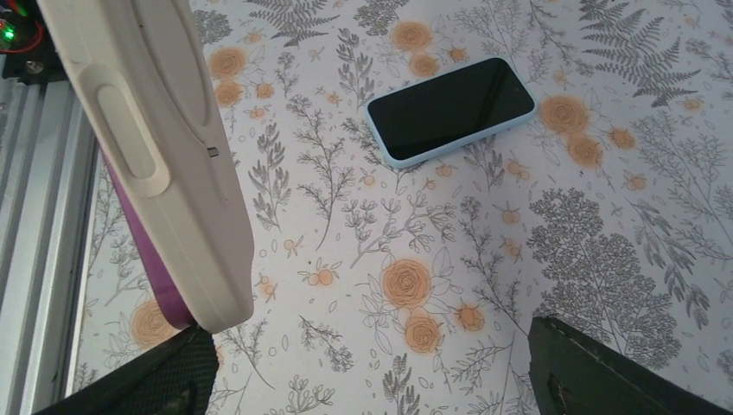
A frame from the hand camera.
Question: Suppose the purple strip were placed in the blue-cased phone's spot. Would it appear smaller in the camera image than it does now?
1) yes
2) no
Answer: 1) yes

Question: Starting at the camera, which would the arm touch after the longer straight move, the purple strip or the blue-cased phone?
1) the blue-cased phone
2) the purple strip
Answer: 1) the blue-cased phone

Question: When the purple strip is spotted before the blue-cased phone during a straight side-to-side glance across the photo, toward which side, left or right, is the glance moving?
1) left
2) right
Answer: 2) right

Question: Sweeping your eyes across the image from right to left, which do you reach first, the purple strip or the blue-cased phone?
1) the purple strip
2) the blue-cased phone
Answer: 2) the blue-cased phone

